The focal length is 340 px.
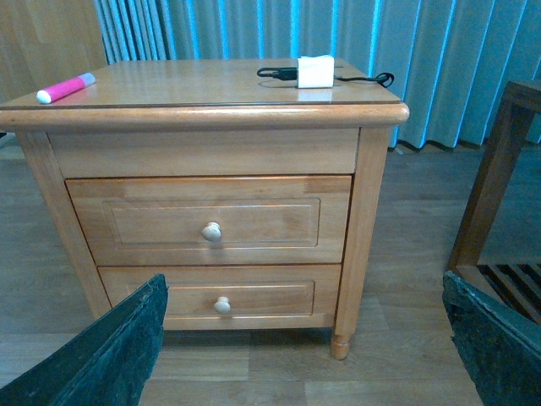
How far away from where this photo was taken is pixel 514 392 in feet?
0.237

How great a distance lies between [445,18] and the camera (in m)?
1.280

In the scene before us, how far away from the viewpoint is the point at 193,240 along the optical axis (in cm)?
48.3

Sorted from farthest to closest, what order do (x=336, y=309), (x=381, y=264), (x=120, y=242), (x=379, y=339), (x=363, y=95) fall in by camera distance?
(x=381, y=264), (x=379, y=339), (x=336, y=309), (x=120, y=242), (x=363, y=95)

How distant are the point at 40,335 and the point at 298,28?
1322 millimetres

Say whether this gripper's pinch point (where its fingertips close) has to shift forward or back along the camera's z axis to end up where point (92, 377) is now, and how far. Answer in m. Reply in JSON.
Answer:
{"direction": "back", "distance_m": 0.033}

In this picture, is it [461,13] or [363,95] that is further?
[461,13]

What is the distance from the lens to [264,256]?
1.640ft

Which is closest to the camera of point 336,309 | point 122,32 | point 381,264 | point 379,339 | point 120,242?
point 120,242

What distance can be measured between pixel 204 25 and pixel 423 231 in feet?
3.624

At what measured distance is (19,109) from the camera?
1.252 ft

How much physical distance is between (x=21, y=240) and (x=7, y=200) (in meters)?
0.324

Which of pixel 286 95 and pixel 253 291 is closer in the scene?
pixel 286 95

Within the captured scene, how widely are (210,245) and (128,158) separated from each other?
0.536 ft

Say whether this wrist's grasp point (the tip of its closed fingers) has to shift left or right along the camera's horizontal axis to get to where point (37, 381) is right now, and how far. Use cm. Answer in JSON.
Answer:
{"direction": "left", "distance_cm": 5.1}

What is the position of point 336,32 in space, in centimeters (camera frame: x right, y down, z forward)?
(26.2, -70.7, 135.3)

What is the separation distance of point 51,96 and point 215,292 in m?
0.347

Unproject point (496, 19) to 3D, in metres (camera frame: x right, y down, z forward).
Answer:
(0.893, -0.746, 1.322)

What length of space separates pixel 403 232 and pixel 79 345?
1034mm

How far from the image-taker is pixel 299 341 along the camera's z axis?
2.249 ft

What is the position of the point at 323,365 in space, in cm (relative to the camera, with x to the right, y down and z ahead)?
(9.9, 30.3, 63.9)

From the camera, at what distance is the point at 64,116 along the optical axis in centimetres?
37.6

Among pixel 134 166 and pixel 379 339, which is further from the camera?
pixel 379 339

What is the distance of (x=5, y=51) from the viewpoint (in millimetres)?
1371

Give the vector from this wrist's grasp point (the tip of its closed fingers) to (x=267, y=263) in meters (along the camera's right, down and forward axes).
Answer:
(-0.013, 0.062, 0.407)

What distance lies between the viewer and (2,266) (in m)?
0.907

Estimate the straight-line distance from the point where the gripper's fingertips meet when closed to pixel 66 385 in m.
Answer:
0.061
